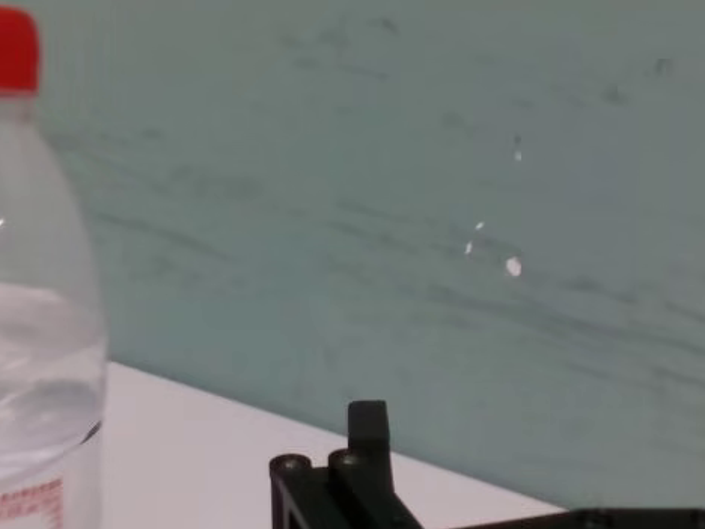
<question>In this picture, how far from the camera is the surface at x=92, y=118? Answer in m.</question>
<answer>Around 0.598 metres</answer>
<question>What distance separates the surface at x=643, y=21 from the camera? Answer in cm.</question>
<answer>Around 42.5 centimetres</answer>
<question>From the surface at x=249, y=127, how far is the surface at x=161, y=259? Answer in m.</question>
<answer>Around 0.113 metres</answer>
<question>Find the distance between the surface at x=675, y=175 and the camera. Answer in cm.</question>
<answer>Around 43.1 centimetres</answer>
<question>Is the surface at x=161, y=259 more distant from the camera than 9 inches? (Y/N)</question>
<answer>Y</answer>
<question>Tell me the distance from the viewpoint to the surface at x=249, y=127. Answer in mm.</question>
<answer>Around 541 millimetres</answer>
